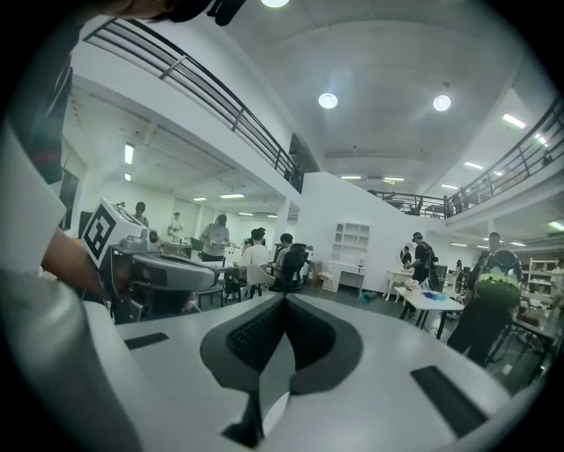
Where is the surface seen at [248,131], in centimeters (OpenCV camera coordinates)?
(-94.0, -258.6, 301.4)

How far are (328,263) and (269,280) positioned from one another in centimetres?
253.0

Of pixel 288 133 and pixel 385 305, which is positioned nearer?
pixel 385 305

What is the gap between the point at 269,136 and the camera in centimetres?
346.2

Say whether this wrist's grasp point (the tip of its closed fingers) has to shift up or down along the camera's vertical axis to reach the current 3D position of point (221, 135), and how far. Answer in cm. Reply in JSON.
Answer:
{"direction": "up", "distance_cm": 179.7}

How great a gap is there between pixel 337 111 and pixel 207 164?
17.509 feet

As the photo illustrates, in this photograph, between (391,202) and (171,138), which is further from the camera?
(391,202)

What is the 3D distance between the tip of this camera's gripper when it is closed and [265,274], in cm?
192.1

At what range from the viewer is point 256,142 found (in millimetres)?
3294

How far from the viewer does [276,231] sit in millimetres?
4281

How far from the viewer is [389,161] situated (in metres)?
6.041

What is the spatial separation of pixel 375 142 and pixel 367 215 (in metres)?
4.543

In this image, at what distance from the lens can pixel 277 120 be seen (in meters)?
3.970

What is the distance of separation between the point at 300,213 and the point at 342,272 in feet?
8.606

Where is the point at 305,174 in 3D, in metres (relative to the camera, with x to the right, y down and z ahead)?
(0.910, -2.323, 5.321)

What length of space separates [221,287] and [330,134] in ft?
24.186

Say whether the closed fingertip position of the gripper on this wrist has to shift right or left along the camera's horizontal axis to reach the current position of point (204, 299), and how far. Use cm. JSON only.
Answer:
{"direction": "left", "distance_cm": 132.2}

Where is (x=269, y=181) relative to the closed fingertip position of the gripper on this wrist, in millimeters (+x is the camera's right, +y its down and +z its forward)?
(-374, -1334, 3301)

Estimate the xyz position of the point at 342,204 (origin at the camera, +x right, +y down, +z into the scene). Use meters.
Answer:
(2.010, -0.870, 4.315)

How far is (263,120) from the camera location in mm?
3398

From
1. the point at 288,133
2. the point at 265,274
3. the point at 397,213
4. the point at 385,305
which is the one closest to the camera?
the point at 265,274

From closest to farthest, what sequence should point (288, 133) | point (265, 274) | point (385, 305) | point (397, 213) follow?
point (265, 274)
point (385, 305)
point (397, 213)
point (288, 133)

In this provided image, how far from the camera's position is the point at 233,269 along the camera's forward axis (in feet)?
6.606

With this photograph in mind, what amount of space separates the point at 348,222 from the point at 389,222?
1364mm

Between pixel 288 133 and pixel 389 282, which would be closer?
pixel 389 282

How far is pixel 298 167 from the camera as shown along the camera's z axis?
5.158m

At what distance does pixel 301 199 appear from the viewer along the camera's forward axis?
5.186 meters
